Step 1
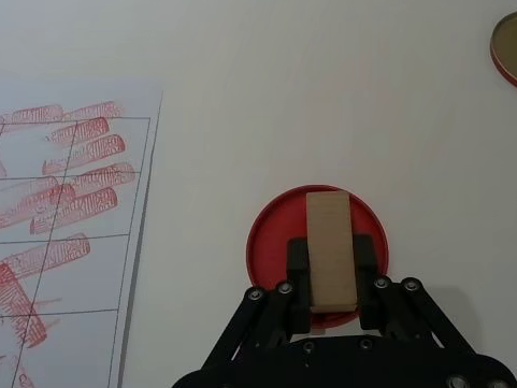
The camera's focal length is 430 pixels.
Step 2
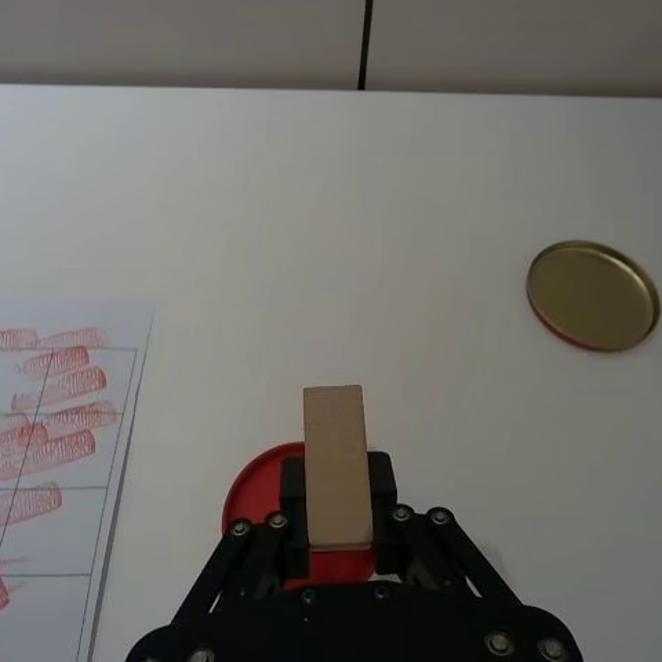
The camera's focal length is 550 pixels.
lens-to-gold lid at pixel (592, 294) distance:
276 millimeters.
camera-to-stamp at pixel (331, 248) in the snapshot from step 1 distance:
161 millimeters.
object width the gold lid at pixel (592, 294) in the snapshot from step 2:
67 millimeters.
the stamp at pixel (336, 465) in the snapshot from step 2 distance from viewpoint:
154 millimeters.
